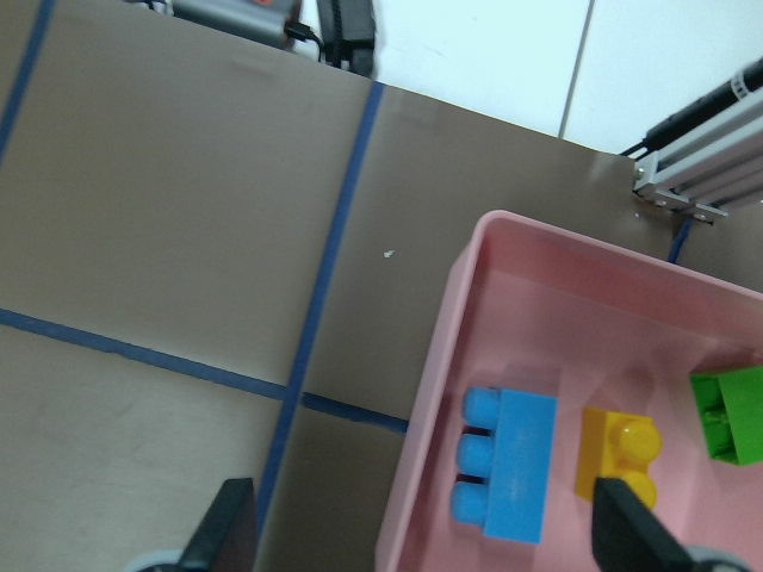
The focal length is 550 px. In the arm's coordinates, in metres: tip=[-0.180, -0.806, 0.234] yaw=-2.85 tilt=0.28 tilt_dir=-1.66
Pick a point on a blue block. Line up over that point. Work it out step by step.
Blue block: at (513, 458)
Spot straight below the gripper: (371, 417)
Gap right in the image ≈ 0.090 m
Gap up in the image ≈ -0.025 m
Image right, in the arm's axes = (cos(yaw), sin(yaw)) = (cos(-2.85), sin(-2.85)) = (-0.958, -0.287)
Image up, in the arm's axes = (-sin(yaw), cos(yaw)) = (0.287, -0.958)
Move = gap right × image right + gap up × image up = 0.090 × (-0.958, -0.287) + (-0.025) × (0.287, -0.958) = (-0.093, -0.002) m
New position = tip + move = (-0.180, -0.806) + (-0.093, -0.002) = (-0.273, -0.808) m
Distance to move = √((-0.093)² + (-0.002)²) = 0.093 m
Lined up before moving (within 0.02 m)? 0.093 ≥ 0.02, so no
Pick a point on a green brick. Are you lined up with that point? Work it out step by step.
Green brick: at (730, 396)
Spot straight below the gripper: (371, 417)
Gap right in the image ≈ 0.243 m
Gap up in the image ≈ 0.012 m
Image right, in the arm's axes = (cos(yaw), sin(yaw)) = (cos(-2.85), sin(-2.85)) = (-0.958, -0.287)
Image up, in the arm's axes = (-sin(yaw), cos(yaw)) = (0.287, -0.958)
Move = gap right × image right + gap up × image up = 0.243 × (-0.958, -0.287) + 0.012 × (0.287, -0.958) = (-0.229, -0.081) m
New position = tip + move = (-0.180, -0.806) + (-0.229, -0.081) = (-0.409, -0.887) m
Distance to move = √((-0.229)² + (-0.081)²) = 0.243 m
Lined up (within 0.02 m)? 0.243 ≥ 0.02, so no
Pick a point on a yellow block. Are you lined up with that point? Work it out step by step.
Yellow block: at (621, 443)
Spot straight below the gripper: (371, 417)
Gap right in the image ≈ 0.153 m
Gap up in the image ≈ -0.015 m
Image right, in the arm's axes = (cos(yaw), sin(yaw)) = (cos(-2.85), sin(-2.85)) = (-0.958, -0.287)
Image up, in the arm's axes = (-sin(yaw), cos(yaw)) = (0.287, -0.958)
Move = gap right × image right + gap up × image up = 0.153 × (-0.958, -0.287) + (-0.015) × (0.287, -0.958) = (-0.151, -0.030) m
New position = tip + move = (-0.180, -0.806) + (-0.151, -0.030) = (-0.331, -0.836) m
Distance to move = √((-0.151)² + (-0.030)²) = 0.154 m
Lined up (within 0.02 m)? 0.154 ≥ 0.02, so no
